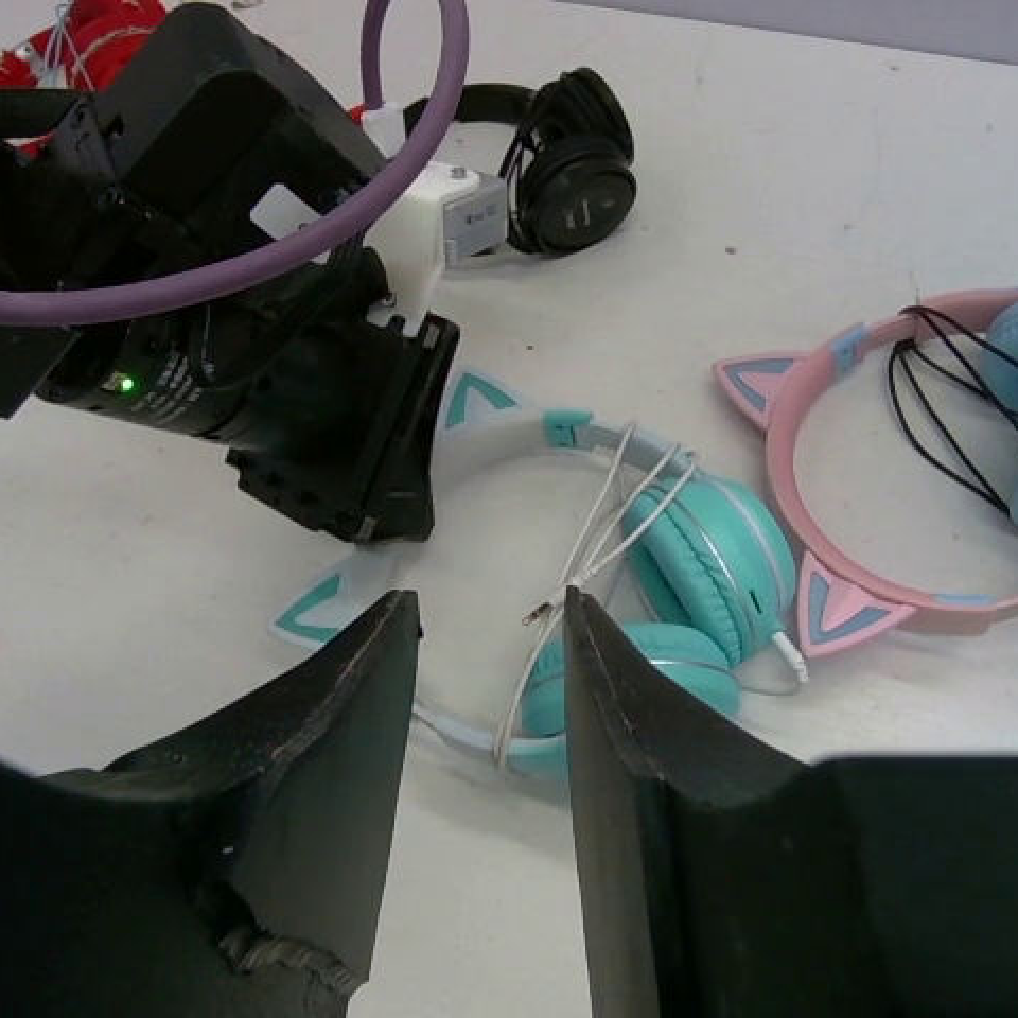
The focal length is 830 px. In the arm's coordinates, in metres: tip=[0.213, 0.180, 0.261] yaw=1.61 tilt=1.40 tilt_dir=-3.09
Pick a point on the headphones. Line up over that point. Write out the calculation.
Headphones: at (703, 556)
Going straight down, the gripper lands at: (570, 835)
Gap right in the picture ≈ 0.061 m
Gap up in the picture ≈ 0.097 m
Picture right, in the arm's axes = (cos(yaw), sin(yaw)) = (cos(1.61), sin(1.61)) = (-0.039, 0.999)
Picture up, in the arm's axes = (-sin(yaw), cos(yaw)) = (-0.999, -0.039)
Move = gap right * picture right + gap up * picture up = 0.061 * (-0.039, 0.999) + 0.097 * (-0.999, -0.039) = (-0.099, 0.057) m
Target = tip + move = (0.213, 0.180) + (-0.099, 0.057) = (0.114, 0.237) m
Length of the move = sqrt((-0.099)^2 + 0.057^2) = 0.114 m
Lined up before the move (within 0.02 m)? 0.114 >= 0.02, so no
